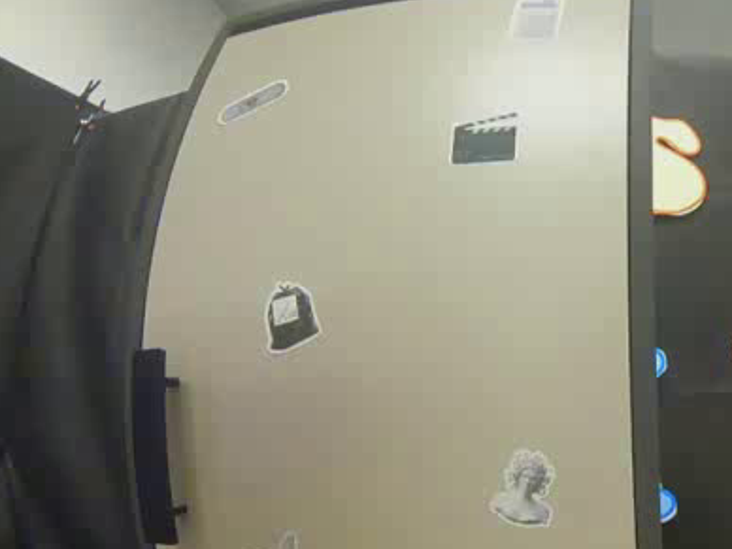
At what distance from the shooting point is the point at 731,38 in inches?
39.25

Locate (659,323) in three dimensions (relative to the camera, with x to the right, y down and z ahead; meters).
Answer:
(0.430, 0.076, 0.811)

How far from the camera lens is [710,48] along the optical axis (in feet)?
3.239

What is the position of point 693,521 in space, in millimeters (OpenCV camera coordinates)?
(463, 409, 711)

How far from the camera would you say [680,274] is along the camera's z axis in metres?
0.832

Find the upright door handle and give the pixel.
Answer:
(153, 446)

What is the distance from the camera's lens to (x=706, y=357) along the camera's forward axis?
2.580 ft

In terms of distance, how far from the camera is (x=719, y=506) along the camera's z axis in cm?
71.0

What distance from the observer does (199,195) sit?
0.392m

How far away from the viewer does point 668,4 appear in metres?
1.035

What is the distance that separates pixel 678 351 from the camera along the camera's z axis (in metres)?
0.793
